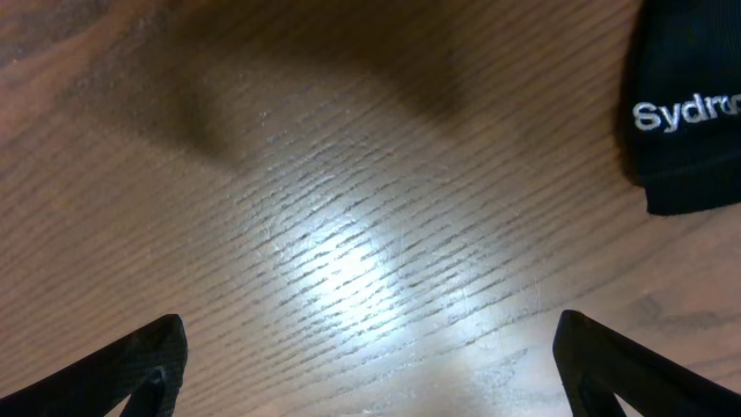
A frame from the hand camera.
Fingertips to the black garment at (683,131), what's the distance, in centimeters?
approximately 12.3 cm

